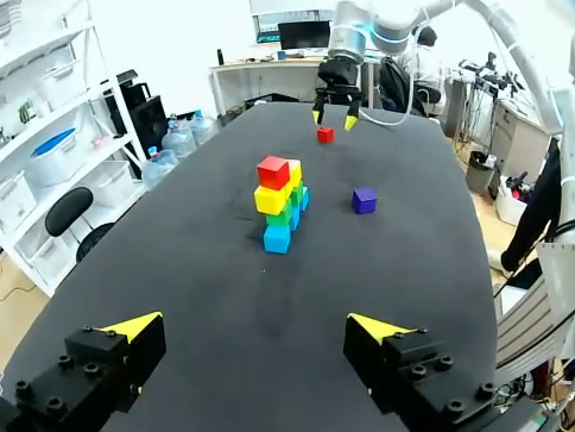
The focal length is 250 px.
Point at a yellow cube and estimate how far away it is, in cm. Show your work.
Position in the image: (270, 201)
Endpoints: (256, 200), (286, 200)
Apparent span = 286 - 256 = 30 px
Physical span ≈ 4.1 cm
Distance = focal length · physical span / apparent span = 250 · 4.1 / 30 = 34.2 cm
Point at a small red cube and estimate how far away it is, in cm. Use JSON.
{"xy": [326, 133], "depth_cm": 56.4}
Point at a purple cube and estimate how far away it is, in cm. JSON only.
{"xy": [365, 199], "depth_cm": 36.8}
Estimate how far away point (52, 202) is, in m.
1.089
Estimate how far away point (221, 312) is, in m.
0.302
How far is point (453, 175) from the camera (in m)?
0.424
